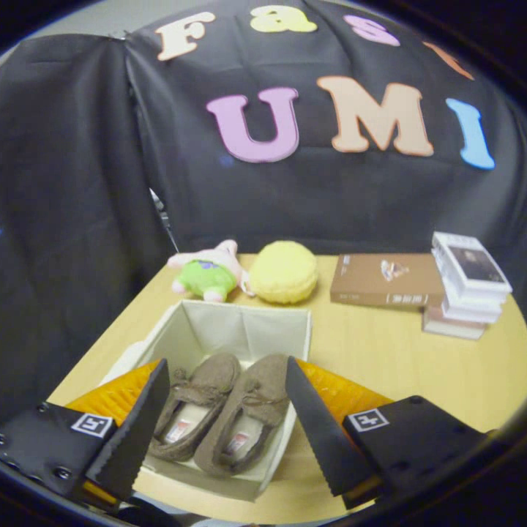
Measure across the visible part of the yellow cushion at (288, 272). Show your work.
Real span ≈ 14.8 cm
Edges: (249, 272), (317, 272)
Apparent span = 317 - 249 = 68 px
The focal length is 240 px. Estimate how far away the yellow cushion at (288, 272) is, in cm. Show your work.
Distance = focal length * real span / apparent span = 240 * 14.8 / 68 = 52.2 cm
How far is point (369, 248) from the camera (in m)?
0.76
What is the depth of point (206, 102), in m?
0.64
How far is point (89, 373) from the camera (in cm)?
42.4
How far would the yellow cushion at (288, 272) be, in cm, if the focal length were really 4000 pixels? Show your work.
Distance = focal length * real span / apparent span = 4000 * 14.8 / 68 = 870.6 cm
